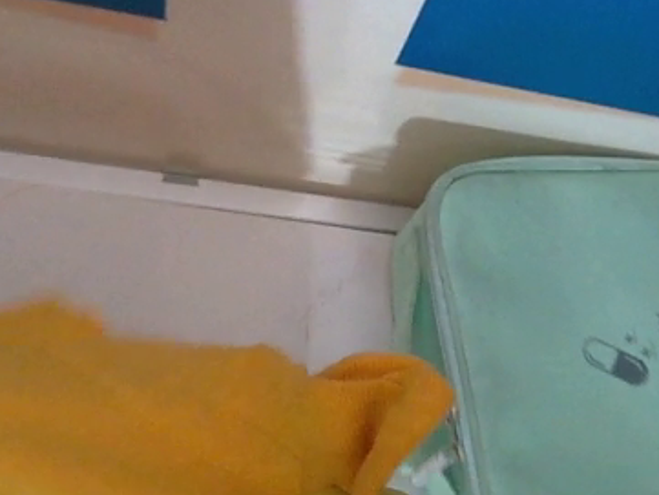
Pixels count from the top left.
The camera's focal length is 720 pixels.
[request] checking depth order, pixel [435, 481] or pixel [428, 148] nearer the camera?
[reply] pixel [435, 481]
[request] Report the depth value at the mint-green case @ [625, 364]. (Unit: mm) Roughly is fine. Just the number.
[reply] 396
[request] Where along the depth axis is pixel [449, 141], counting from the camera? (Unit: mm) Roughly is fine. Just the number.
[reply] 452
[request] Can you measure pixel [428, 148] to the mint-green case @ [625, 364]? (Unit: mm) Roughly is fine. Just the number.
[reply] 176
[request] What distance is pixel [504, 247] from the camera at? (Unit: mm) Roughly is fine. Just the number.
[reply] 406
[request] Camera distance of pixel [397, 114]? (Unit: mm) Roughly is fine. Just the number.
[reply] 429
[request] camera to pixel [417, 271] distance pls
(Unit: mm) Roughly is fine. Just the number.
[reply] 419
